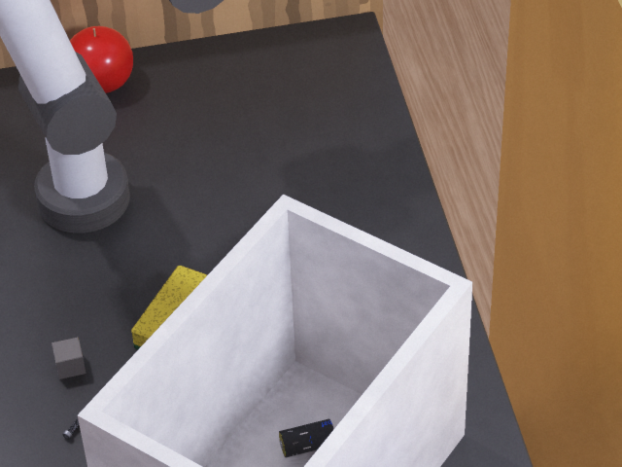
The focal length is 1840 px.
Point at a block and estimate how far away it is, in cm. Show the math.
Position in the image: (68, 358)
Endpoints: (64, 339), (72, 376)
Span in the image = sqrt((72 - 64)^2 + (376 - 339)^2) = 38 px
Real span ≈ 3.7 cm
Depth = focal length * real span / span in the image = 1840 * 3.7 / 38 = 179.2 cm
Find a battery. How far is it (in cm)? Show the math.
Position in the image: (304, 438)
Endpoints: (304, 425), (310, 450)
Span in the image = sqrt((310 - 304)^2 + (450 - 425)^2) = 26 px
Real span ≈ 2.4 cm
Depth = focal length * real span / span in the image = 1840 * 2.4 / 26 = 169.8 cm
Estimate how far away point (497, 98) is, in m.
3.331
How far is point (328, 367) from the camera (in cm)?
179.7
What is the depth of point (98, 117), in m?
1.858
